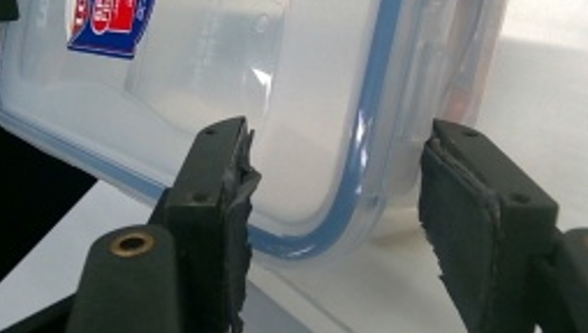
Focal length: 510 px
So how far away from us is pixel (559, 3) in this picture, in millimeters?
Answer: I'd say 183 mm.
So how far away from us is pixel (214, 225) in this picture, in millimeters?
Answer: I'd say 72 mm.
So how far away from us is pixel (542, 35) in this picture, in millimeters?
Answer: I'd say 178 mm.
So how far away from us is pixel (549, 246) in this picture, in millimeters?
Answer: I'd say 73 mm.
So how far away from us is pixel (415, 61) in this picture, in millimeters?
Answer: I'd say 97 mm.
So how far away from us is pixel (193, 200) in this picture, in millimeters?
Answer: I'd say 72 mm.
